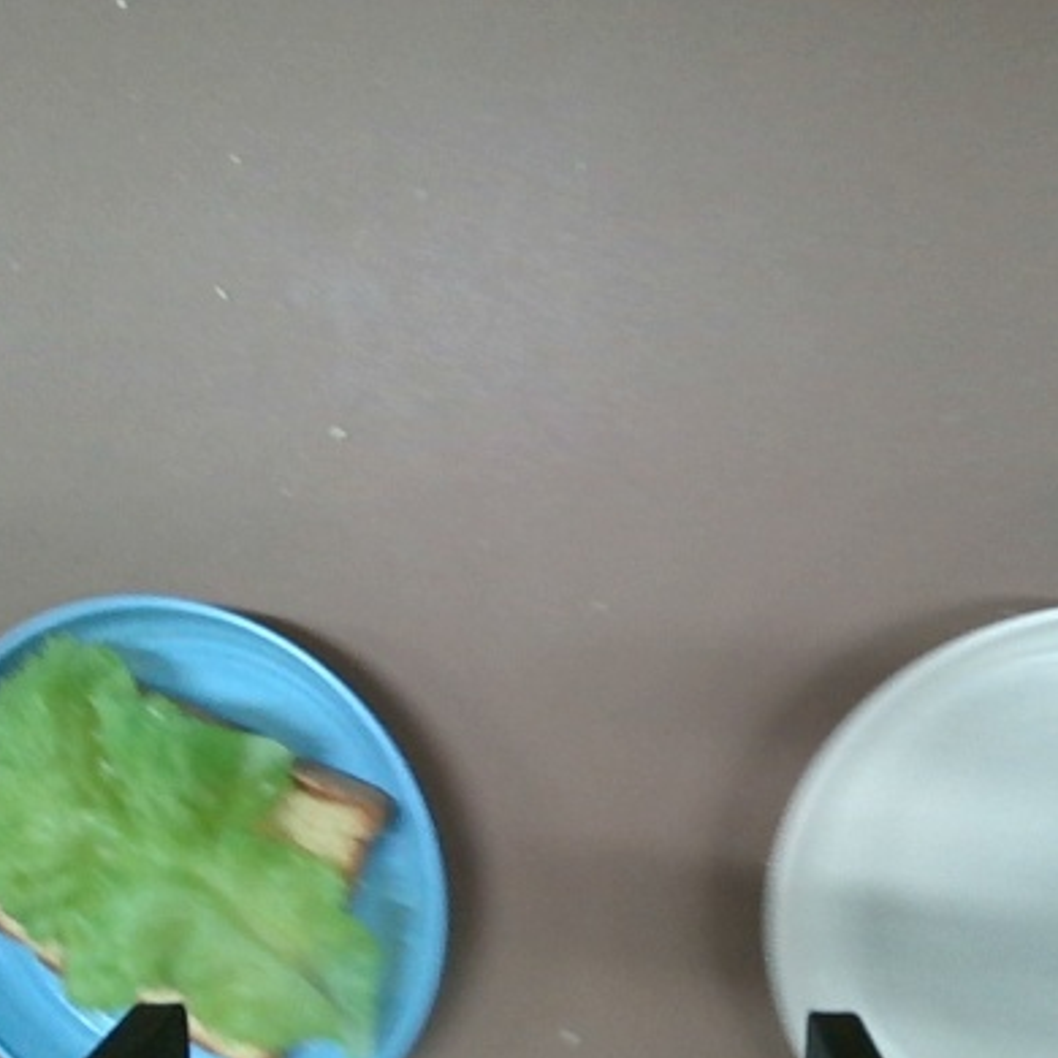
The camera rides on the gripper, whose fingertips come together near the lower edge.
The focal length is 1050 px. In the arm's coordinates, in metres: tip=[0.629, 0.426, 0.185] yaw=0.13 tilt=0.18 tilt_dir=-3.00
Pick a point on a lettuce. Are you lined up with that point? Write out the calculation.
Lettuce: pixel (115, 809)
Spot straight below the gripper: (640, 767)
Error right in the picture ≈ -0.164 m
Error up in the picture ≈ -0.009 m
Picture right, in the arm's axes = (cos(yaw), sin(yaw)) = (cos(0.13), sin(0.13)) = (0.992, 0.130)
Picture up, in the arm's axes = (-sin(yaw), cos(yaw)) = (-0.130, 0.992)
Move = error right × picture right + error up × picture up = -0.164 × (0.992, 0.130) + (-0.009) × (-0.130, 0.992) = (-0.162, -0.030) m
Target = tip + move = (0.629, 0.426) + (-0.162, -0.030) = (0.467, 0.396) m
Length of the move = √((-0.162)² + (-0.030)²) = 0.165 m
Lined up (within 0.02 m)? 0.165 ≥ 0.02, so no
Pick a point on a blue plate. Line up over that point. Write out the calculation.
Blue plate: pixel (204, 655)
Spot straight below the gripper: (640, 767)
Error right in the picture ≈ -0.143 m
Error up in the picture ≈ 0.038 m
Picture right, in the arm's axes = (cos(yaw), sin(yaw)) = (cos(0.13), sin(0.13)) = (0.992, 0.130)
Picture up, in the arm's axes = (-sin(yaw), cos(yaw)) = (-0.130, 0.992)
Move = error right × picture right + error up × picture up = -0.143 × (0.992, 0.130) + 0.038 × (-0.130, 0.992) = (-0.147, 0.019) m
Target = tip + move = (0.629, 0.426) + (-0.147, 0.019) = (0.482, 0.445) m
Length of the move = √((-0.147)² + 0.019²) = 0.148 m
Lined up already (within 0.02 m)? 0.148 ≥ 0.02, so no
